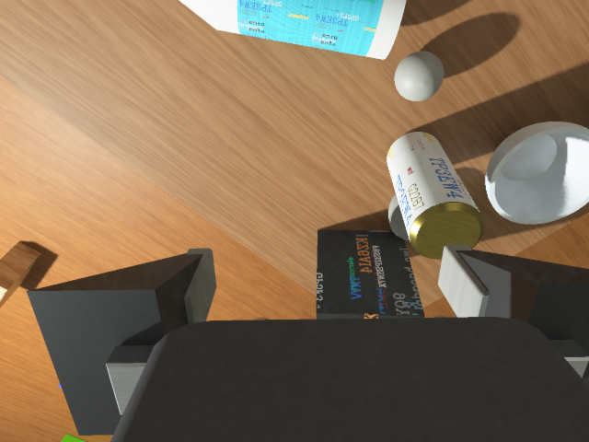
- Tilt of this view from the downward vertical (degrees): 36
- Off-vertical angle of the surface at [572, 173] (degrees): 26
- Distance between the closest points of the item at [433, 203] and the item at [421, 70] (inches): 1.4
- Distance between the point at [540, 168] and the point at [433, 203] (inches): 7.3
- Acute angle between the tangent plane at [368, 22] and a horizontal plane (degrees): 9
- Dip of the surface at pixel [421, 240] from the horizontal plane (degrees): 1
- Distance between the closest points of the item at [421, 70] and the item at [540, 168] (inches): 3.1
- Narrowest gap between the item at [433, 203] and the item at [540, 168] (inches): 1.3
